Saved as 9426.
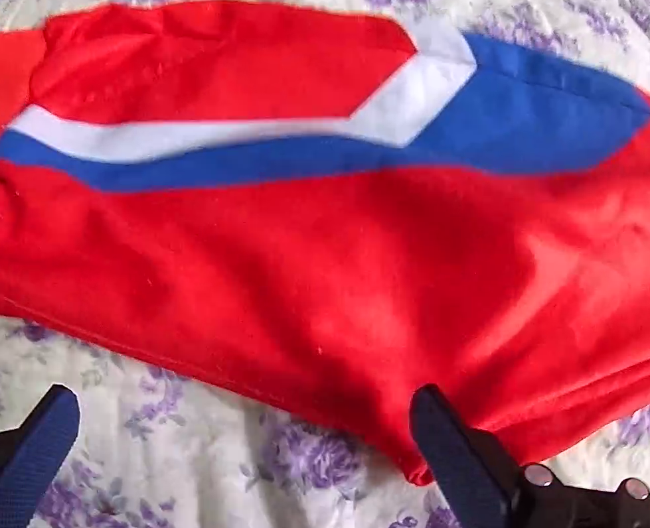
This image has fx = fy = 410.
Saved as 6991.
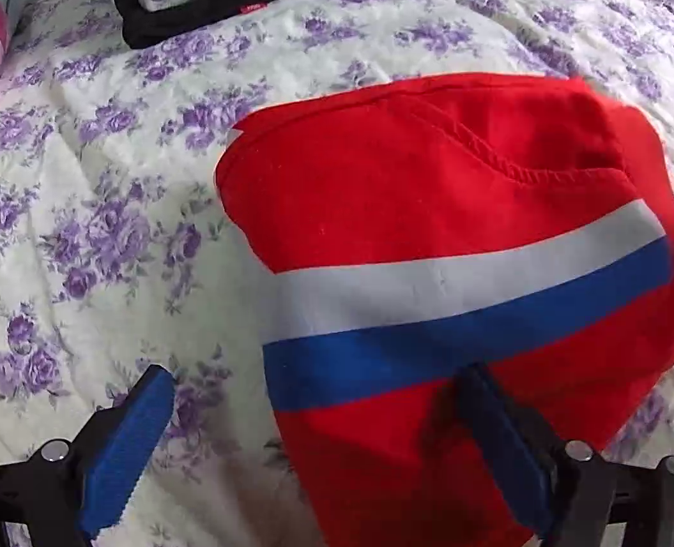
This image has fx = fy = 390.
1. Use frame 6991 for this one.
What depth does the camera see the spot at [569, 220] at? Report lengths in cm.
12
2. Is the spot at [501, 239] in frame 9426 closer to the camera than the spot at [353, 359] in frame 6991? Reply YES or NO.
NO
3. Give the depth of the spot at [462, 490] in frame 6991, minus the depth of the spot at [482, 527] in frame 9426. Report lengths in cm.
3
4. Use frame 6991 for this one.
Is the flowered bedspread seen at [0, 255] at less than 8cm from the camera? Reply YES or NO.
NO
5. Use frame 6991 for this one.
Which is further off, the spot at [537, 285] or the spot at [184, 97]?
spot at [184, 97]
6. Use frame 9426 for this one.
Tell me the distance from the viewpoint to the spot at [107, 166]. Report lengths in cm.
14
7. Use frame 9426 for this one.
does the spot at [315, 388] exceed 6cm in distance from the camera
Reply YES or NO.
YES
